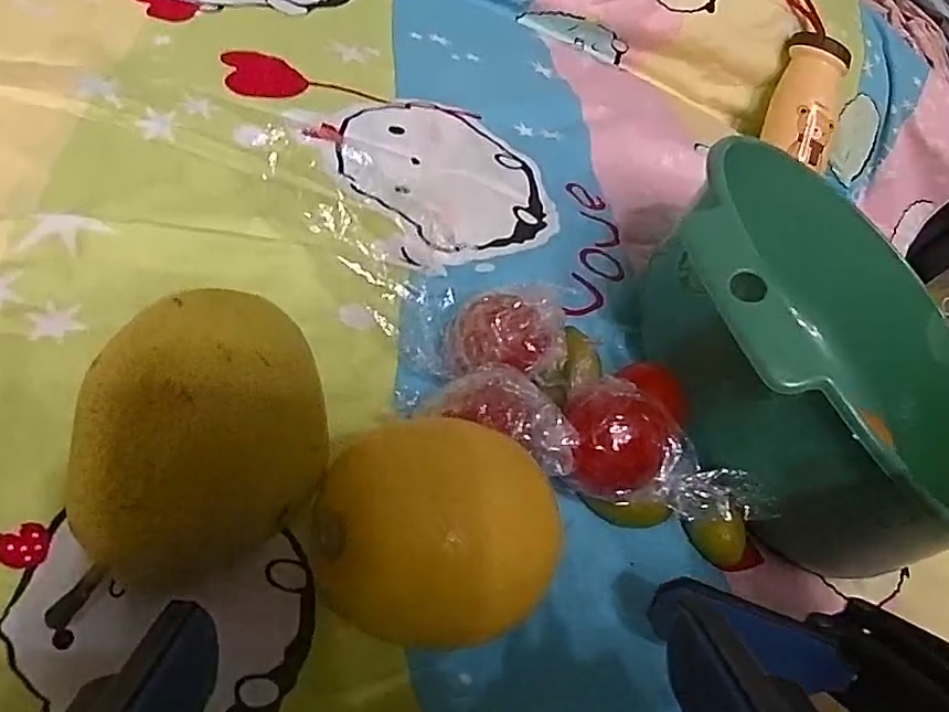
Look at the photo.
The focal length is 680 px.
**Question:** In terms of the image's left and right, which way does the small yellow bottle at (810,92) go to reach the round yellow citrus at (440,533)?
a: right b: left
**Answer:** b: left

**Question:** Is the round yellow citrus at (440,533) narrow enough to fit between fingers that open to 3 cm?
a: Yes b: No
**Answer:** b: No

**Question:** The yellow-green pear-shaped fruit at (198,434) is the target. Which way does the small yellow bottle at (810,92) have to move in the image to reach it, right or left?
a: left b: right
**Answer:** a: left

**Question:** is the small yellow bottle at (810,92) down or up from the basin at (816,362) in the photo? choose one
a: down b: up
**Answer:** b: up

